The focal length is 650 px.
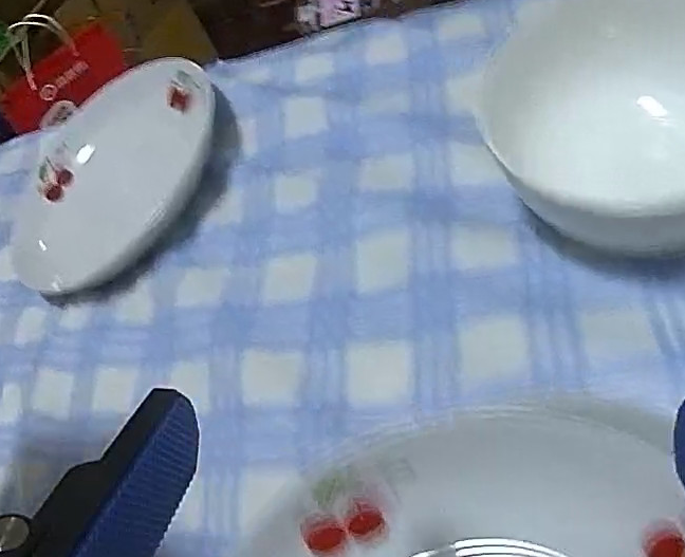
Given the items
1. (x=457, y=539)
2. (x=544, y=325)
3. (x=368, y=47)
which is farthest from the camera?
(x=368, y=47)

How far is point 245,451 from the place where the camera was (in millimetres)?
279

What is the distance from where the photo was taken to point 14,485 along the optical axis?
0.322 meters

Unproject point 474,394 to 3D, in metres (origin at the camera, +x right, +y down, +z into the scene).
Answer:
(0.050, 0.046, 0.248)

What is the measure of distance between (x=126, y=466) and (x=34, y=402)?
300mm

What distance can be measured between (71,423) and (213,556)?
0.399 ft

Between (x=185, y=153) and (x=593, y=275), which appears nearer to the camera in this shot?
(x=593, y=275)

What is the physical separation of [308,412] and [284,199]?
12.8 cm

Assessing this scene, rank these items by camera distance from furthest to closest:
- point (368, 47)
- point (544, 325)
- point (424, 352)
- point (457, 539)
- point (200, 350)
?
point (368, 47) > point (200, 350) > point (424, 352) > point (544, 325) > point (457, 539)

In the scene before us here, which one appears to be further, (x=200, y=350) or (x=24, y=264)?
(x=24, y=264)

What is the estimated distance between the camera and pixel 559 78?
0.929 ft

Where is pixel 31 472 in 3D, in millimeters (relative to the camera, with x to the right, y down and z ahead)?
(-173, 108, 320)

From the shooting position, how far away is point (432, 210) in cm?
31.0

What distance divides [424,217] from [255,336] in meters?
0.099

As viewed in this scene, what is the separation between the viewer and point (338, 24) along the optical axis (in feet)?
3.583

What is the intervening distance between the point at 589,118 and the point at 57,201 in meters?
0.377

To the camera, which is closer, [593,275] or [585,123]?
[593,275]

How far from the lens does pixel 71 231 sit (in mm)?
435

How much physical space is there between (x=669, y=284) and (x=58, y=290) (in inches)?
13.47

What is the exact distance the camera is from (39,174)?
46.2cm

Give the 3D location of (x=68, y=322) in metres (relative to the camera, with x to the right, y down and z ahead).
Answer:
(-0.169, 0.030, 0.376)

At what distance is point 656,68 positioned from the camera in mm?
270

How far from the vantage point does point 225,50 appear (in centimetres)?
133.5
